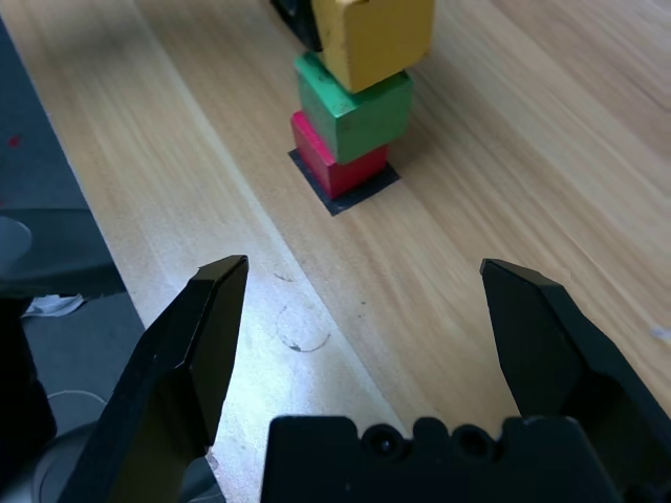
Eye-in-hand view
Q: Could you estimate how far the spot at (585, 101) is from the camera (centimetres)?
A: 26.0 centimetres
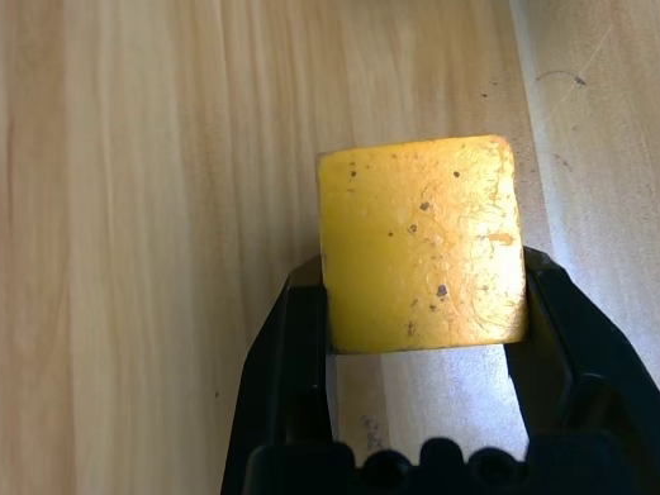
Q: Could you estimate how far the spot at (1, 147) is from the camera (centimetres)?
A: 24.2 centimetres
